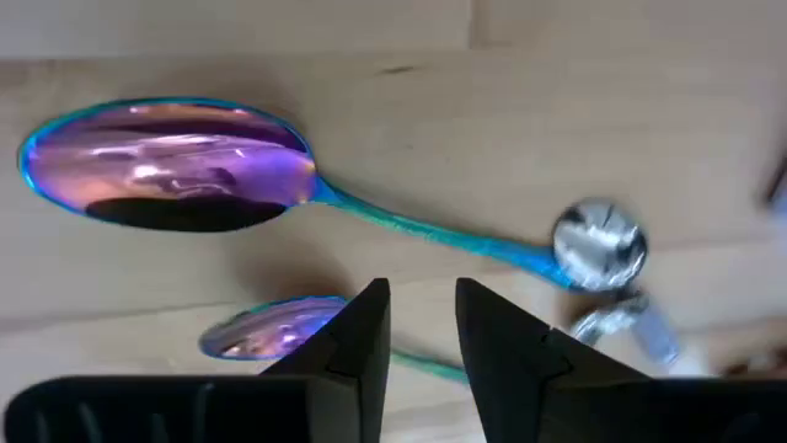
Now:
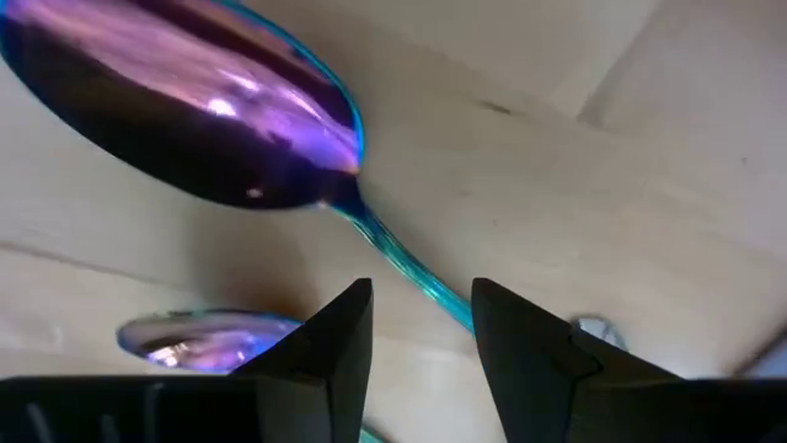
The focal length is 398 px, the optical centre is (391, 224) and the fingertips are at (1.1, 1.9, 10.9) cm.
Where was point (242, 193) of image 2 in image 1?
[243, 218]
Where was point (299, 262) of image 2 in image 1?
[311, 249]
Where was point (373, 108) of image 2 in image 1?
[303, 114]
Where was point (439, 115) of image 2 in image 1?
[353, 96]
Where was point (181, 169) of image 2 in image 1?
[191, 216]
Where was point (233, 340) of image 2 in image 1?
[283, 327]
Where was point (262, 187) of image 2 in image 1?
[254, 207]
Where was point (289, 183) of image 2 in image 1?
[272, 197]
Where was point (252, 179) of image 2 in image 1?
[244, 204]
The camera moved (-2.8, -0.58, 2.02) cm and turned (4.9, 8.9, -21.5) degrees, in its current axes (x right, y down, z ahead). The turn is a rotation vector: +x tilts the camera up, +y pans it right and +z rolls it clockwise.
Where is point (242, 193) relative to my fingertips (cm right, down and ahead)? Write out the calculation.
Match in image 1: (243, 218)
Lens distortion: small
Without the rotation = (243, 218) rotated by (-4.9, -8.9, 21.5) degrees = (177, 182)
Disparity in x = 177 - 242 = -65 px
Pixels from centre = 177 - 391 = -214 px
Depth = (focal length × move right - pixels from centre × move ahead) / disparity = (398 × (-2.8) - (-214) × 2.02) / (-65) = (-1114.4 - (-432.28)) / (-65) = -682.12 / (-65) = 10.5 cm
Right of the camera = (x - centre x) × depth / focal length = (242 - 391) × 10.5 / 398 = -3.9 cm
Down from the camera = (y - centre y) × depth / focal length = (193 - 224) × 10.5 / 398 = -0.8 cm
Offset = (right, down, depth) - fingertips = (-3.9, -0.8, 10.5) - (1.1, 1.9, 10.9) = (-5.0, -2.7, -0.4) cm
Would closing now pinch that exact spot? no
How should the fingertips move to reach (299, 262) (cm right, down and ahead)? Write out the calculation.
Match in image 1: (311, 249)
Lens distortion: small
Without the rotation = (311, 249) rotated by (-4.9, -8.9, 21.5) degrees = (234, 240)
Disparity in x = 234 - 299 = -65 px
Pixels from centre = 234 - 391 = -157 px
Depth = (focal length × move right - pixels from centre × move ahead) / disparity = (398 × (-2.8) - (-157) × 2.02) / (-65) = (-1114.4 - (-317.14)) / (-65) = -797.26 / (-65) = 12.3 cm
Right of the camera = (x - centre x) × depth / focal length = (299 - 391) × 12.3 / 398 = -2.8 cm
Down from the camera = (y - centre y) × depth / focal length = (262 - 224) × 12.3 / 398 = 1.2 cm
Offset = (right, down, depth) - fingertips = (-2.8, 1.2, 12.3) - (1.1, 1.9, 10.9) = (-3.9, -0.7, 1.4) cm
Would closing now pinch that exact spot? maybe
